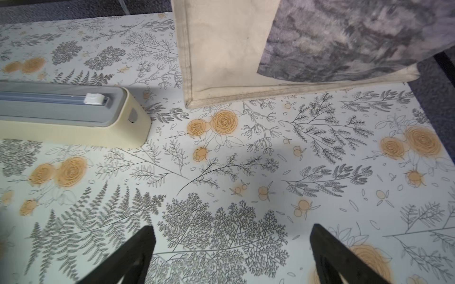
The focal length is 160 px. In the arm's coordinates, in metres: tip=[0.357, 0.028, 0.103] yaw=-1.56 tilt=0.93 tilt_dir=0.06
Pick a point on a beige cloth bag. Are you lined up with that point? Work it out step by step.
Beige cloth bag: at (221, 28)
Where the gripper would land if it went straight down: (235, 231)
Error right in the image ~ -0.010 m
Error up in the image ~ 0.174 m
Image right, in the arm's axes = (cos(yaw), sin(yaw)) = (cos(-1.56), sin(-1.56)) = (0.011, -1.000)
Image up, in the arm's axes = (-sin(yaw), cos(yaw)) = (1.000, 0.011)
Move = error right * image right + error up * image up = -0.010 * (0.011, -1.000) + 0.174 * (1.000, 0.011) = (0.174, 0.012) m
New position = tip + move = (0.357, 0.028) + (0.174, 0.012) = (0.531, 0.040) m
Length of the move = sqrt(0.174**2 + 0.012**2) = 0.174 m
Lined up (within 0.02 m)? 0.174 >= 0.02, so no
